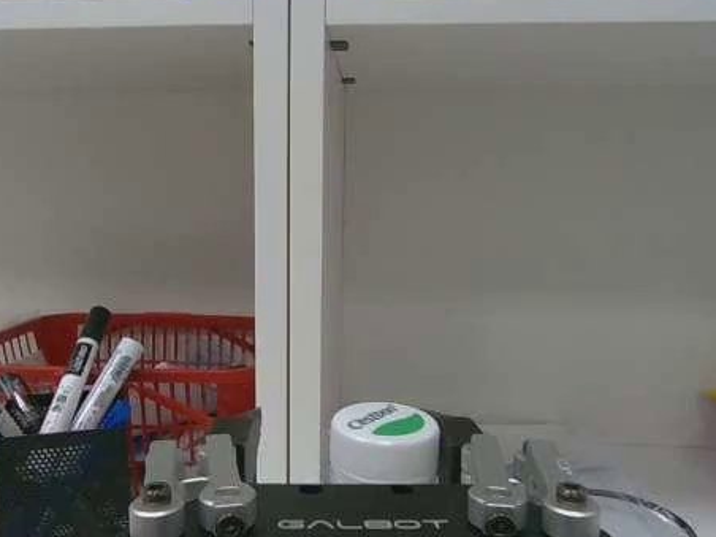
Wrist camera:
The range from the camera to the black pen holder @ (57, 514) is 330 mm.
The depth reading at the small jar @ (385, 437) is 171 mm.
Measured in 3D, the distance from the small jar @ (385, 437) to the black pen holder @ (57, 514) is 254 mm.
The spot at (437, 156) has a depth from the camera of 564 mm.
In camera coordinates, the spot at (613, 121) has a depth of 556 mm.
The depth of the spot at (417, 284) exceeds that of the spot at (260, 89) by 249 mm.
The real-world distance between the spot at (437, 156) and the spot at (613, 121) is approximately 152 mm.
